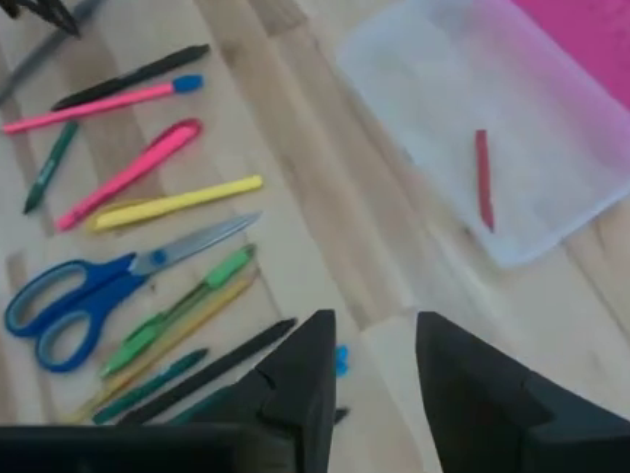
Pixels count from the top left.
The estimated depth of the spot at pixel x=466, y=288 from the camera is 0.327 m.
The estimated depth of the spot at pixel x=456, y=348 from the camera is 0.083 m.
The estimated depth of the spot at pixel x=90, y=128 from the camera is 0.406 m.
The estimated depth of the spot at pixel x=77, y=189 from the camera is 0.387 m.
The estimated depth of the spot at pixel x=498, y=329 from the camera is 0.315 m.
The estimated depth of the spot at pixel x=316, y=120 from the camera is 0.386 m.
